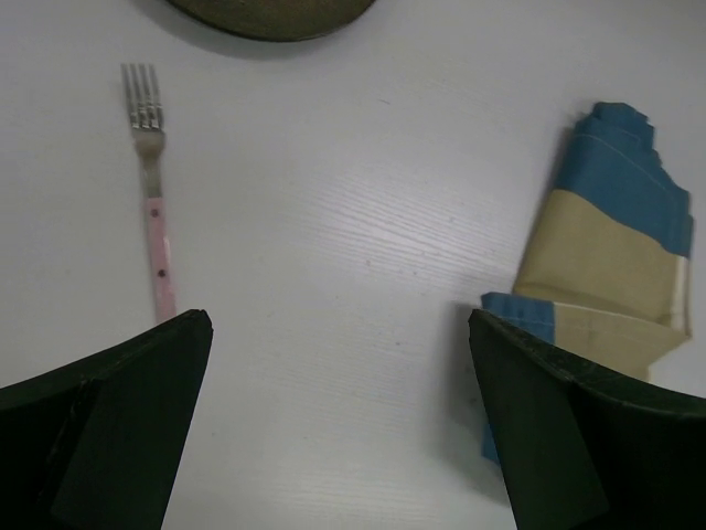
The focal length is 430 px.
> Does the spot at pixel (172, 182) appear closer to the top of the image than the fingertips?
Yes
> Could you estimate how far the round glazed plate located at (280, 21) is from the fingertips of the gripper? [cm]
31 cm
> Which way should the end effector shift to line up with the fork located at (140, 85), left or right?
Left
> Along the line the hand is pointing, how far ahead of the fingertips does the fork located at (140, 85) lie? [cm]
24 cm
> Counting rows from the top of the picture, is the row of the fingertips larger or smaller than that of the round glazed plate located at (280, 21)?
Larger
